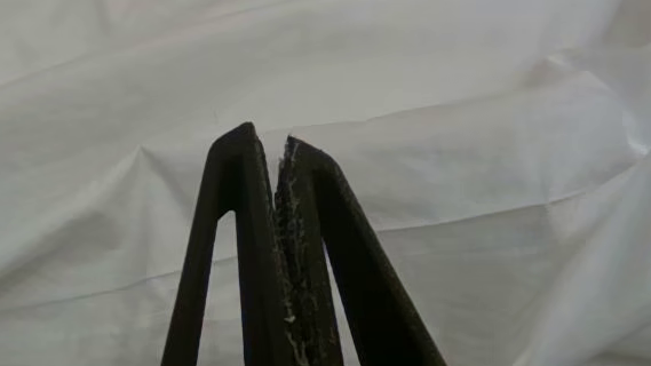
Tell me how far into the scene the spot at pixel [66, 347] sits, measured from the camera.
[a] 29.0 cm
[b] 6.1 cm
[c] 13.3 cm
[a]
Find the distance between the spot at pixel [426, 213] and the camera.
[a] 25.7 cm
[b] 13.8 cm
[a]
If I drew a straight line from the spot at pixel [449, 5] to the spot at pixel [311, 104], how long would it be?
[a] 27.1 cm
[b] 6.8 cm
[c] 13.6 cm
[b]
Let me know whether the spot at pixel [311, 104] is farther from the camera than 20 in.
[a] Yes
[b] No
[b]
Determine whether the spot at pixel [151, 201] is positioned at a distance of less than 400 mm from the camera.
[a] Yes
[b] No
[a]
